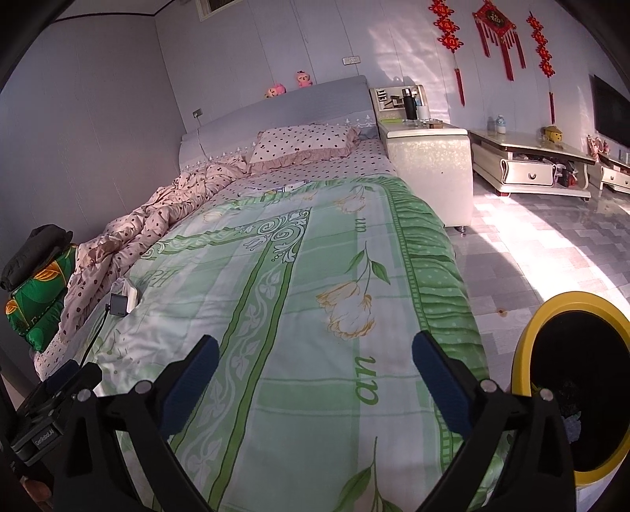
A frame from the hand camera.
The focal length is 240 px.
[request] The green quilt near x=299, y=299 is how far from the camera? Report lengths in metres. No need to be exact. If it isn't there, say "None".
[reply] 0.40
